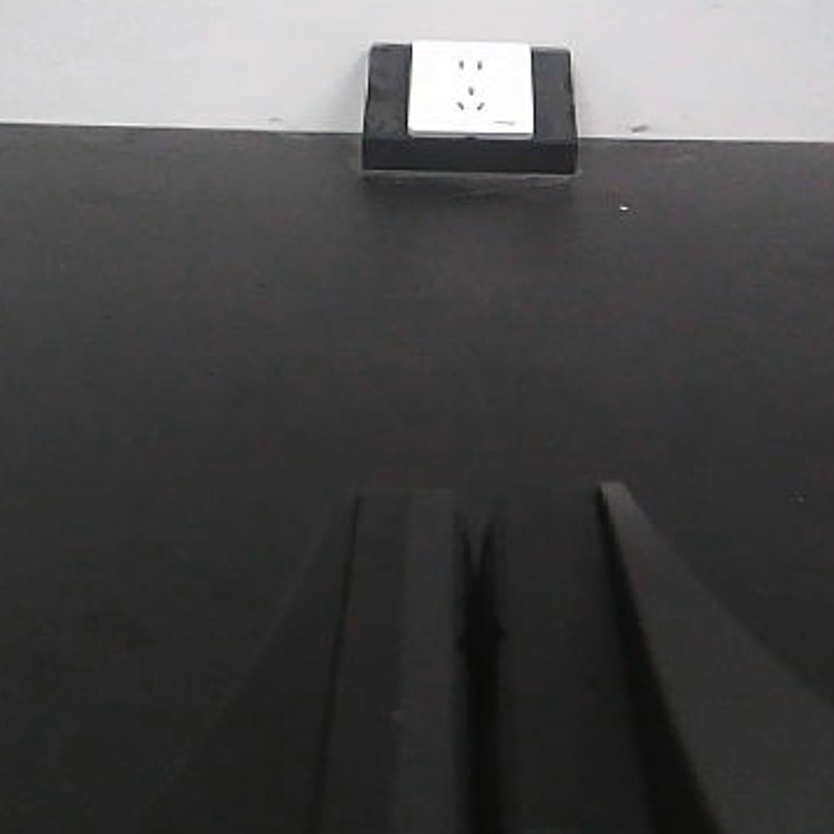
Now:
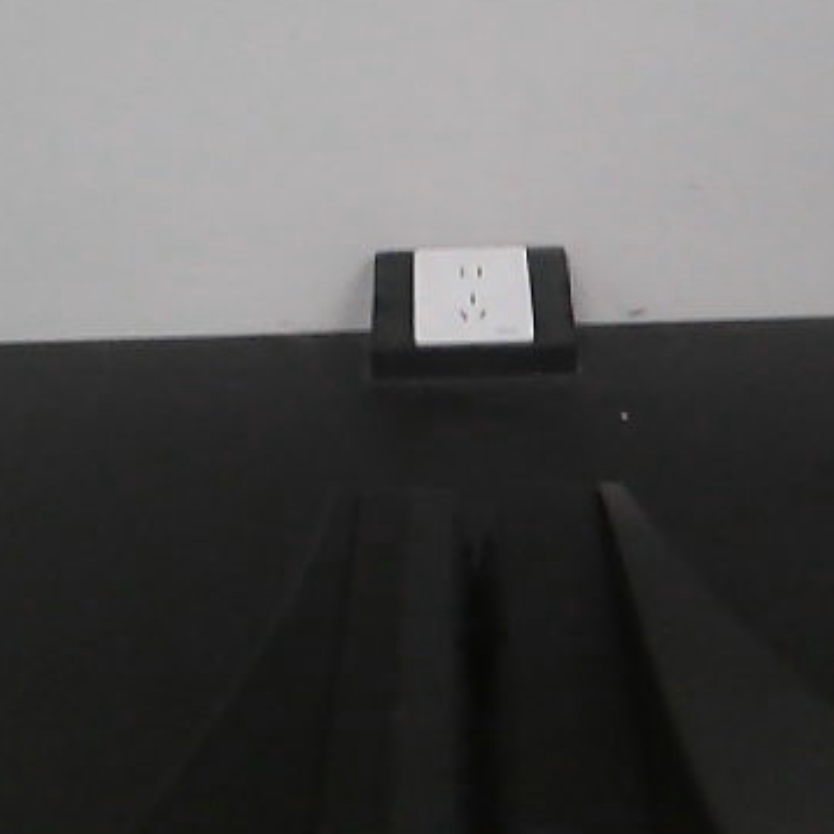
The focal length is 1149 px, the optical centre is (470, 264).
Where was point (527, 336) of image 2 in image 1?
[526, 130]
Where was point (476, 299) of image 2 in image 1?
[474, 91]
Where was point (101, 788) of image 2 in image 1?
[61, 463]
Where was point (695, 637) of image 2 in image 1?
on the gripper
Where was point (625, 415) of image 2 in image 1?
[624, 208]
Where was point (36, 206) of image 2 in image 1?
out of view
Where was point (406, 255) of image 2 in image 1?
[404, 47]
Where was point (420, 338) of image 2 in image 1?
[414, 126]
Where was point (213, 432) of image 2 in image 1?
[194, 199]
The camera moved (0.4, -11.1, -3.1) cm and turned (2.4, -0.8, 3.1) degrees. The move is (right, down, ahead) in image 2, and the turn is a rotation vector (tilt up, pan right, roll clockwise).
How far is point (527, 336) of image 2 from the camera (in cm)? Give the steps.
In image 1: (526, 130)
Lens distortion: small
With the camera's turn undone = (526, 130) rotated by (-2.4, 0.8, -3.1) degrees = (536, 175)
Disparity in y = 175 - 336 = -161 px
Pixels from centre = 175 - 264 = -89 px
Depth = (focal length · move down - pixels from centre · move ahead) / disparity = (1149 · (-11.1) - (-89) · (-3.1)) / (-161) = (-12753.9 - 275.9) / (-161) = -13029.8 / (-161) = 80.9 cm
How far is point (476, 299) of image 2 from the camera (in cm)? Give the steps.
In image 1: (474, 91)
Lens distortion: small
With the camera's turn undone = (474, 91) rotated by (-2.4, 0.8, -3.1) degrees = (482, 140)
Disparity in y = 140 - 299 = -159 px
Pixels from centre = 140 - 264 = -124 px
Depth = (focal length · move down - pixels from centre · move ahead) / disparity = (1149 · (-11.1) - (-124) · (-3.1)) / (-159) = (-12753.9 - 384.4) / (-159) = -13138.3 / (-159) = 82.6 cm
